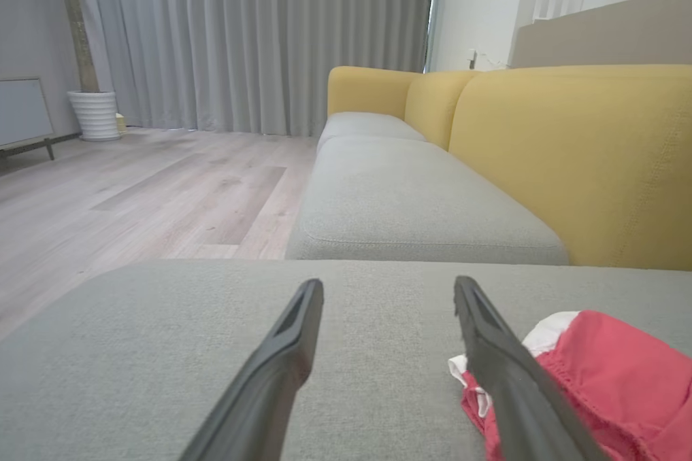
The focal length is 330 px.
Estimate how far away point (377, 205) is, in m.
0.677
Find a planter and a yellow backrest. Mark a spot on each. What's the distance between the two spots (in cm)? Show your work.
Planter: pixel (94, 106), depth: about 249.6 cm
Yellow backrest: pixel (639, 151), depth: about 57.0 cm
Offset across the image: about 290.4 cm
Depth offset = 249.6 - 57.0 = 192.6 cm
Distance = sqrt(offset across the image^2 + depth offset^2) = sqrt(290.4^2 + 192.6^2) = 348.5 cm
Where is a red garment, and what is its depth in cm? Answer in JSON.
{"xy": [687, 436], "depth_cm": 18.1}
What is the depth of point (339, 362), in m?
0.273
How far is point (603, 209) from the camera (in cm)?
64.2
